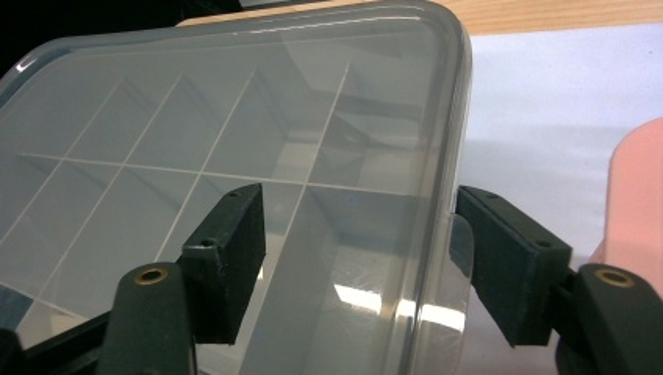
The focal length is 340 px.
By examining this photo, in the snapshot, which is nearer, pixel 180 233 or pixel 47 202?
pixel 180 233

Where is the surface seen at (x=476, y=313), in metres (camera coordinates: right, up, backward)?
(0.066, -0.056, -0.151)

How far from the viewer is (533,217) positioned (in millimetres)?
165

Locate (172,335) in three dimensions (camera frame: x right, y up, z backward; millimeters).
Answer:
(-24, -22, -51)

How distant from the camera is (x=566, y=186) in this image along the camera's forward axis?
6.60 inches

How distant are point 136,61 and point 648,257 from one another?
278 mm

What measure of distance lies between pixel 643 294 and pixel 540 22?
25.4 cm

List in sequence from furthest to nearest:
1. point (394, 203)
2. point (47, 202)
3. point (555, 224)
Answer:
point (47, 202)
point (555, 224)
point (394, 203)

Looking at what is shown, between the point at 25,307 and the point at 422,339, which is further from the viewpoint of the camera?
the point at 25,307

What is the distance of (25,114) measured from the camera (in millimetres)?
246

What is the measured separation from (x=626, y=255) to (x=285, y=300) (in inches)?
4.18

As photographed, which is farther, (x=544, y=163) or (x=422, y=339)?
(x=544, y=163)

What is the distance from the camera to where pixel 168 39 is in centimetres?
21.4

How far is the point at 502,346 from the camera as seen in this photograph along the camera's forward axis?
0.14 m

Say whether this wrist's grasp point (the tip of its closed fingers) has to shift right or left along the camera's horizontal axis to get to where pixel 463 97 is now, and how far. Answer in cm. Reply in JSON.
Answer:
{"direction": "right", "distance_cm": 3.8}

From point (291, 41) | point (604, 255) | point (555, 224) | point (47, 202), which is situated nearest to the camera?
point (604, 255)

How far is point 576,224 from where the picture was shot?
0.516 feet

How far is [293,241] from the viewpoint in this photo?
141 millimetres

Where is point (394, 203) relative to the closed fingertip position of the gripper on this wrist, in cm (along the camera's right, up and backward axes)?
(1.7, 0.2, -2.6)

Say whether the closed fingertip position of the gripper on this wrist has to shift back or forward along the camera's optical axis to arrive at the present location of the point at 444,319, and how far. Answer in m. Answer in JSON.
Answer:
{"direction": "back", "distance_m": 0.027}

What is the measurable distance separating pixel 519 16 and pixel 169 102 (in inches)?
10.29

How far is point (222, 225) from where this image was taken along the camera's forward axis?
7.6 centimetres

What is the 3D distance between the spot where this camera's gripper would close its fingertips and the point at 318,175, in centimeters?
4.5

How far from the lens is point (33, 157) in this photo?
23.5cm

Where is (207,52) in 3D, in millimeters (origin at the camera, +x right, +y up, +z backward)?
(-76, 84, -209)

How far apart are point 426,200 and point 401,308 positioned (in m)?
0.03

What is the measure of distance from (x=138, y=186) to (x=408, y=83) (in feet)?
0.52
